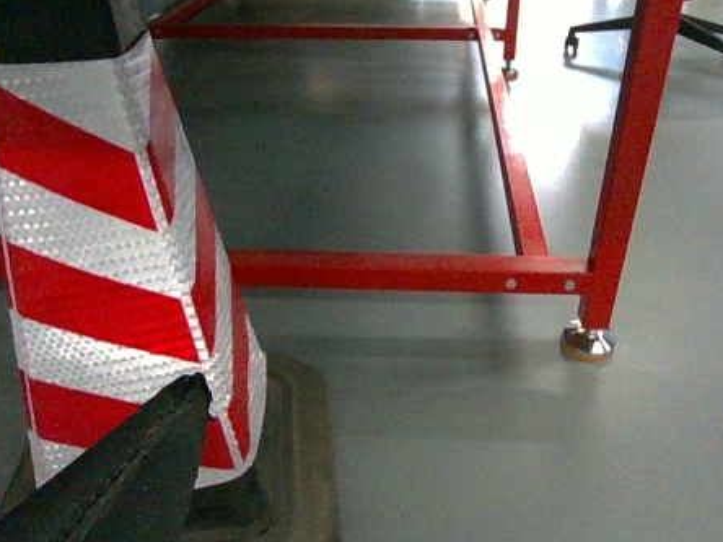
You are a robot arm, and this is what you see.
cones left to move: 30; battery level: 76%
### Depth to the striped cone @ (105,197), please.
Seen from the camera, the striped cone @ (105,197) lies at a depth of 0.532 meters.

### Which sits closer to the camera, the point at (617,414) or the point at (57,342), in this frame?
Depth-wise, of the point at (617,414) and the point at (57,342), the nearer is the point at (57,342).

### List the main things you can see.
Striped cone, red metal frame, levelling foot, chair base, grey floor, dark gripper part

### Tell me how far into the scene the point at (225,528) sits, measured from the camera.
From the viewpoint of this photo, the point at (225,528) is 0.700 meters away.

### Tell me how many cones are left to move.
30 cones

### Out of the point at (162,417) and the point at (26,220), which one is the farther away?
Looking at the point at (162,417) and the point at (26,220), the one further back is the point at (26,220).

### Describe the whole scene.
A red and white striped cone with a dark base stands on the left of a smooth grey floor, with a dark object reaching in at the lower left. Behind it is a red metal frame standing on levelling feet. Part of a wheeled chair base shows at the top right, near a bright reflection on the floor.

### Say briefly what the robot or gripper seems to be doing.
Possibly approaching or handling a traffic cone

